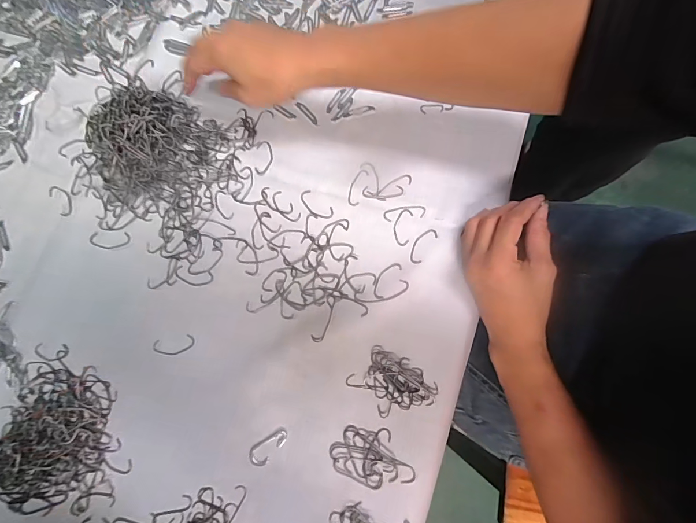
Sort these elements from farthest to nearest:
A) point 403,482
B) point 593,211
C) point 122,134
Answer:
point 593,211, point 122,134, point 403,482

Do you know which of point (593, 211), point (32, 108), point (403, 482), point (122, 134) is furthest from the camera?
point (593, 211)

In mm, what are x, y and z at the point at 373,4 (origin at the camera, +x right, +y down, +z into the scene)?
(28, -289, 414)

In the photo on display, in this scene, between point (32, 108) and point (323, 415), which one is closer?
point (323, 415)

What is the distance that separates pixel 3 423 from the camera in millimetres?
333

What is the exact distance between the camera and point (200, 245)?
366 mm

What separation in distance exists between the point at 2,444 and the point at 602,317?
571 millimetres

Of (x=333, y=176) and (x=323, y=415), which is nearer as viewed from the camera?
(x=323, y=415)

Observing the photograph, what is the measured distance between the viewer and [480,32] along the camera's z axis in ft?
0.815

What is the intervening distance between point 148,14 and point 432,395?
0.508 metres

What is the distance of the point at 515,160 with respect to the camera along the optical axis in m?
0.365

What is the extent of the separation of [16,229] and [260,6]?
35.3 cm

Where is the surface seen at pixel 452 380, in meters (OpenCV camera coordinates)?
(0.094, 0.107, 0.331)

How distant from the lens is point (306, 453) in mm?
324

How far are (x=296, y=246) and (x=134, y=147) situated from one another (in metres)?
0.183

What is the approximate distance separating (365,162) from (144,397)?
0.309 metres

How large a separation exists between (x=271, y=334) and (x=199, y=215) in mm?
141

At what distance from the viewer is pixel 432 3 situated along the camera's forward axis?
415mm

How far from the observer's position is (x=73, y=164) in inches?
15.12

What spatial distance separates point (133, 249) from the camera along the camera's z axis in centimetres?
36.7

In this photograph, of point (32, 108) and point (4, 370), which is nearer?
point (4, 370)

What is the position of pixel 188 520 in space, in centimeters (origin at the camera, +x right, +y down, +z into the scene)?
(-13.7, 22.2, 31.6)

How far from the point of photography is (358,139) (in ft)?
1.262
